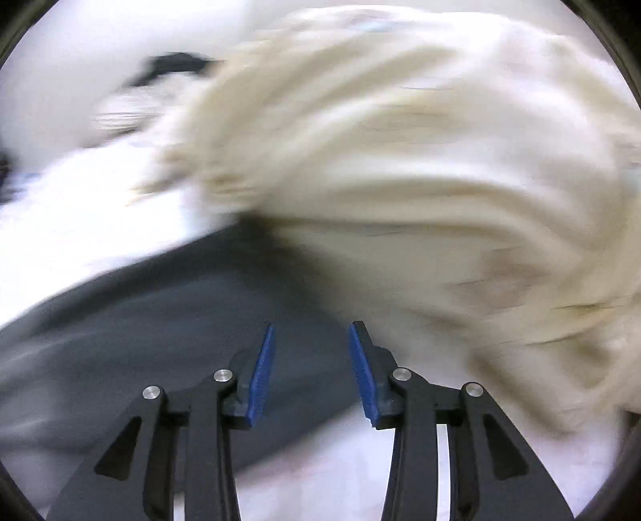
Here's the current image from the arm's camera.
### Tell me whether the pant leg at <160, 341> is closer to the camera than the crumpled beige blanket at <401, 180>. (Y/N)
N

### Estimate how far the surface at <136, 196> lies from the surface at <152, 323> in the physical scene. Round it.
approx. 29 centimeters

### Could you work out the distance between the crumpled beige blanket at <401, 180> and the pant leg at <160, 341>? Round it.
approx. 23 centimeters

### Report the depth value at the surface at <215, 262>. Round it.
approx. 26 centimeters

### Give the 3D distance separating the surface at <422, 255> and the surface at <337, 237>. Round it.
approx. 7 centimeters

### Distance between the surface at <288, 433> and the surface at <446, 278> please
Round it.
approx. 16 centimeters

